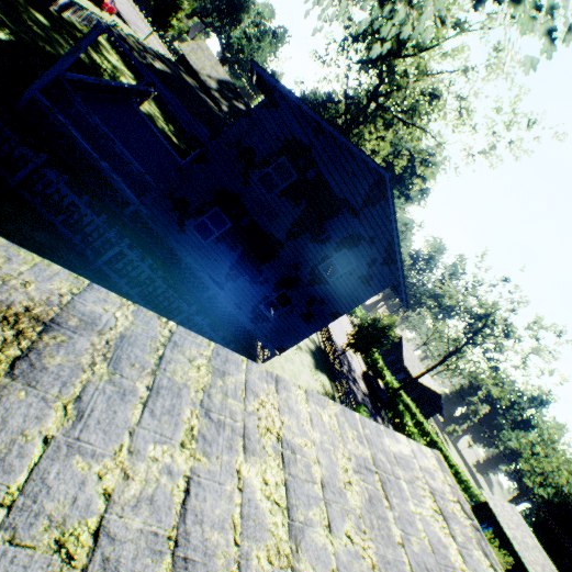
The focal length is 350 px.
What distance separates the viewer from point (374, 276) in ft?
56.2

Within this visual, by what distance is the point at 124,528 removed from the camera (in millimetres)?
1645

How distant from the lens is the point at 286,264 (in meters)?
16.5

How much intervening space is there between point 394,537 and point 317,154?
13797 mm

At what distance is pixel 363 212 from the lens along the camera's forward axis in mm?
15620

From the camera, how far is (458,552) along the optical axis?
9.69ft

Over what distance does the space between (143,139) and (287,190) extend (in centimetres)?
1041

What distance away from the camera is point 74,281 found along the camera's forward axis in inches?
107

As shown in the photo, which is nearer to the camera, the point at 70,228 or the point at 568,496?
the point at 70,228

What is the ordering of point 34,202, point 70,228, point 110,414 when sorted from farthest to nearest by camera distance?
1. point 70,228
2. point 34,202
3. point 110,414

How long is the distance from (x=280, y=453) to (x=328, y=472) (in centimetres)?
46

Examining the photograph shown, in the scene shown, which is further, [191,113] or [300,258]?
[300,258]

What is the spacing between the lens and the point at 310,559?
2.09m

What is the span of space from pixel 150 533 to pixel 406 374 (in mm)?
67173

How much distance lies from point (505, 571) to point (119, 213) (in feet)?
165

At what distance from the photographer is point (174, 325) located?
119 inches

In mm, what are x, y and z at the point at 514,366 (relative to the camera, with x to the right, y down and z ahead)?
(28252, 9808, 43021)

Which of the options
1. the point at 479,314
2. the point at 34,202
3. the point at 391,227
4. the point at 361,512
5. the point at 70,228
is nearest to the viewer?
the point at 361,512

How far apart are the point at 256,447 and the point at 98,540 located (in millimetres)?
1135

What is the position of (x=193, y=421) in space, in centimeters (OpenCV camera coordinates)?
(-61, 89, 236)

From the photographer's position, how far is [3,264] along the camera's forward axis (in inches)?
95.6

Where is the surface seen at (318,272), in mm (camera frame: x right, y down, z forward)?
(1603, -666, 16808)

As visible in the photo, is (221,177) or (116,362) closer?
(116,362)
